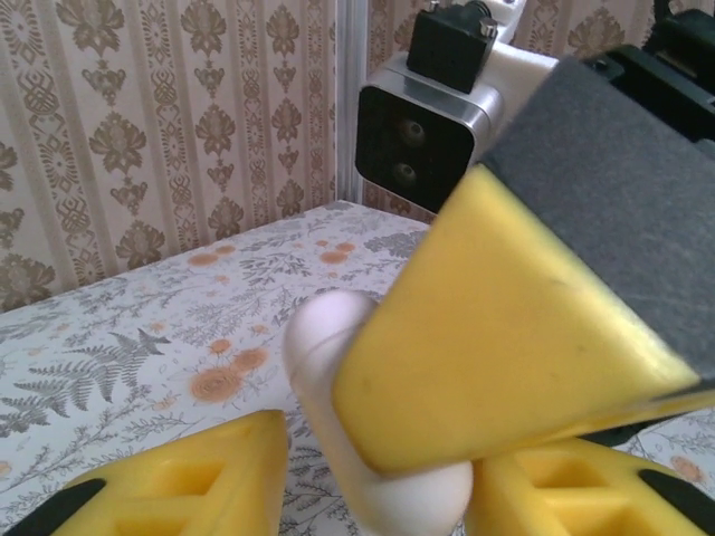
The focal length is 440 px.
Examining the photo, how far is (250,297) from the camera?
51.7cm

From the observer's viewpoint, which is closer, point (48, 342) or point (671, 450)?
point (671, 450)

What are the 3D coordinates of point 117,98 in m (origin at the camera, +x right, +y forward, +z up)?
(-0.289, 0.512, 0.202)

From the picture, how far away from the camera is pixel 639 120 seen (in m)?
0.062

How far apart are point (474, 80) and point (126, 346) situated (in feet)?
1.380

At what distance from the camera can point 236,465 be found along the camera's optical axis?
68 millimetres

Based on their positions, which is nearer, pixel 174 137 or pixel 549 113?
pixel 549 113

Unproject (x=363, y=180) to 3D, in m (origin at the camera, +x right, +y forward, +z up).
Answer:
(0.005, 0.883, 0.179)

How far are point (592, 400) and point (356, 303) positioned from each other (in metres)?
0.039

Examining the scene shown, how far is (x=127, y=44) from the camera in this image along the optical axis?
19.77 inches

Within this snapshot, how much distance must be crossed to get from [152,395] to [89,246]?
26.9cm

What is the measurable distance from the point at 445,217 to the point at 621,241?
0.021 meters

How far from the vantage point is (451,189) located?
0.468ft

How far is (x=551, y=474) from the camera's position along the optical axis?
0.068m

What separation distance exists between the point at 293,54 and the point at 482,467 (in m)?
0.747

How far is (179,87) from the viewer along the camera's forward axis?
22.35 inches

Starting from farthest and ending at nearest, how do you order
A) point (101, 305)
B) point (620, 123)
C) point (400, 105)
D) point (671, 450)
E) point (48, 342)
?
1. point (101, 305)
2. point (48, 342)
3. point (671, 450)
4. point (400, 105)
5. point (620, 123)

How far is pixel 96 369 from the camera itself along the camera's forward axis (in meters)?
0.395

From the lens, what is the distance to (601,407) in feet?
0.152

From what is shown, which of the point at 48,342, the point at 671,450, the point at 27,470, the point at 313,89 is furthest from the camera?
the point at 313,89

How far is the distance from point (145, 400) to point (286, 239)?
361 millimetres

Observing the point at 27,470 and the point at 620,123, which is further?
the point at 27,470

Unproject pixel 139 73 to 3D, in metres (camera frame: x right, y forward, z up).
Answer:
(-0.269, 0.522, 0.237)
